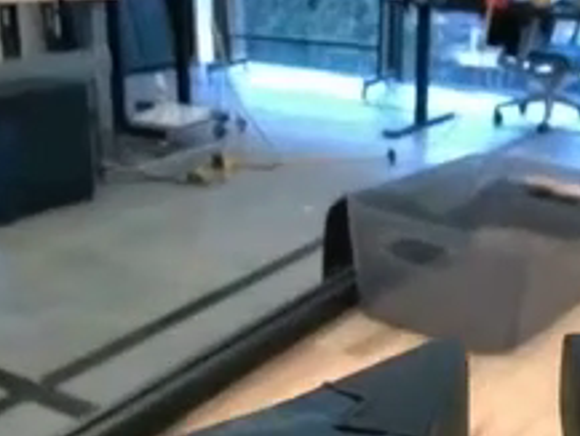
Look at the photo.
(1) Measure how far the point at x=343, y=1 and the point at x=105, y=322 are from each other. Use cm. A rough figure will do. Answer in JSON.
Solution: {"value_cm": 315}
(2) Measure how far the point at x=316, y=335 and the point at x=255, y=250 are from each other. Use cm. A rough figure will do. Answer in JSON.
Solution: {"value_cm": 268}
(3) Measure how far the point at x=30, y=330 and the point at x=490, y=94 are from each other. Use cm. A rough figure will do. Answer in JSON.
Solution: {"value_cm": 315}
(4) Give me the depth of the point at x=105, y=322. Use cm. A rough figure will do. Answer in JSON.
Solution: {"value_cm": 270}
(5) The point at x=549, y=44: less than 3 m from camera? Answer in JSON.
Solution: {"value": false}
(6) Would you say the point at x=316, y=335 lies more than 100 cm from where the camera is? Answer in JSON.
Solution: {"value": false}
